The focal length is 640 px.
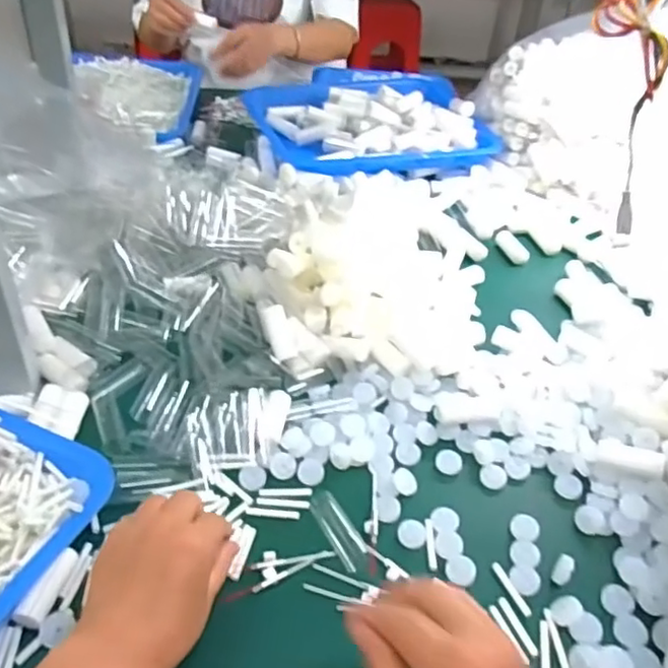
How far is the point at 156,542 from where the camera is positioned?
0.379 metres

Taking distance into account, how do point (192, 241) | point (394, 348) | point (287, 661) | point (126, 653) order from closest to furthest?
point (126, 653), point (287, 661), point (394, 348), point (192, 241)

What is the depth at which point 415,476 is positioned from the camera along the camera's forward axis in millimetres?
523

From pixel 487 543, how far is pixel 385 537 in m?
0.077

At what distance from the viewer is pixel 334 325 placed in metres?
0.612

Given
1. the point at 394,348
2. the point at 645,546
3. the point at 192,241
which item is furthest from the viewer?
the point at 192,241

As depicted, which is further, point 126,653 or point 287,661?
point 287,661

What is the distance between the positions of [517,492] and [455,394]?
10.4cm

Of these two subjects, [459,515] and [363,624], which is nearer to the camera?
[363,624]

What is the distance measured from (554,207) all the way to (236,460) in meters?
0.588

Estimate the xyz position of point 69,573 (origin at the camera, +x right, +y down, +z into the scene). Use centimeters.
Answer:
(-17.7, 16.0, 43.1)

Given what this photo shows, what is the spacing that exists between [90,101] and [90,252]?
0.870 ft

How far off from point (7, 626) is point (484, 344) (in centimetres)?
46.3

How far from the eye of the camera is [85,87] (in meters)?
0.827

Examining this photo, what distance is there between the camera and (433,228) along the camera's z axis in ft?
2.634

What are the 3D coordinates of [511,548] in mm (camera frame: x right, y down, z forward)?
(132, 160, 479)

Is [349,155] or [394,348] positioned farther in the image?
[349,155]

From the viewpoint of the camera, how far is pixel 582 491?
20.53 inches

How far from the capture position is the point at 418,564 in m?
0.465

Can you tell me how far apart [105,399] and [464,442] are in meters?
0.310

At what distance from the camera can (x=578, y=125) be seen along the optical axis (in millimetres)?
884

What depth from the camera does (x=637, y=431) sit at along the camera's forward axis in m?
0.546

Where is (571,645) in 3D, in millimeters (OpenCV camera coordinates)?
(156, 204, 422)
